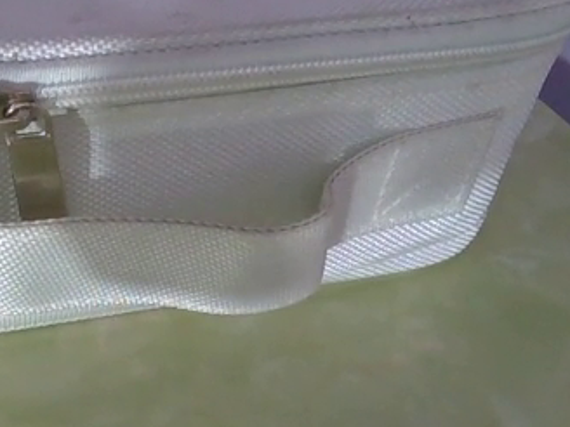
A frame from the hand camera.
### What depth does the camera see the flat white zipped fabric case at (x=124, y=92) at?
From the lens, the flat white zipped fabric case at (x=124, y=92) is about 14.1 cm away.

### What is the distance between the camera and the spot at pixel (x=143, y=179)?
The spot at pixel (x=143, y=179) sits 15.6 cm from the camera.

### Distance of the spot at pixel (x=271, y=236) from the lens?
Measured from the camera, the spot at pixel (x=271, y=236) is 15.6 cm away.

### Which one is less deep in the scene, the spot at pixel (x=68, y=290) or the spot at pixel (x=516, y=275)?
Of the spot at pixel (x=68, y=290) and the spot at pixel (x=516, y=275), the shallower in depth is the spot at pixel (x=68, y=290).

